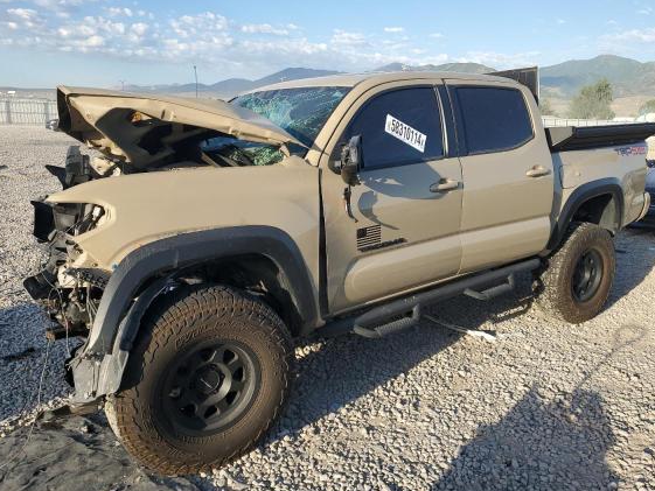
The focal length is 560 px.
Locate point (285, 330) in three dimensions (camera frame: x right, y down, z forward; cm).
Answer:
(-22, 46, 304)

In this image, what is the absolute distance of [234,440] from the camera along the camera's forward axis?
9.67 feet

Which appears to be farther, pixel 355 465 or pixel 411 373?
pixel 411 373

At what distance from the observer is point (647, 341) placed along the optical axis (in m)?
4.59

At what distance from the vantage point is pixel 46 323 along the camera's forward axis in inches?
177

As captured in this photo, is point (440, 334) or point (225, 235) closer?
point (225, 235)

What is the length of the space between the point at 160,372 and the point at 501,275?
107 inches

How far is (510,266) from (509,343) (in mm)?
629

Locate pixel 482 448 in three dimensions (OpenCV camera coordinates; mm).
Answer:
(872, 1139, 3148)

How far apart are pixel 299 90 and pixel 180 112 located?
4.15 ft

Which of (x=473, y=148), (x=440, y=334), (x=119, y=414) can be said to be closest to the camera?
(x=119, y=414)

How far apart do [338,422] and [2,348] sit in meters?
2.54

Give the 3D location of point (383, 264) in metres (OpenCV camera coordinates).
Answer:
(0.35, 0.12, 3.48)

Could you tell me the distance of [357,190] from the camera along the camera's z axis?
3.29 meters

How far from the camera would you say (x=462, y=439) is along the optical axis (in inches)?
128

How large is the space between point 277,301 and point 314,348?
124 cm

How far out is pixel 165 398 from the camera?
2.75m

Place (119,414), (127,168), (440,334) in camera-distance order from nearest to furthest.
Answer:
(119,414)
(127,168)
(440,334)

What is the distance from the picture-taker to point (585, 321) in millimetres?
5005

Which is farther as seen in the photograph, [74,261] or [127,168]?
[127,168]

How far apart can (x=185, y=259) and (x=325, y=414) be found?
144cm

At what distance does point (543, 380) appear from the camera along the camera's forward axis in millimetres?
3912

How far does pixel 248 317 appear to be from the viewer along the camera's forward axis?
9.50 feet
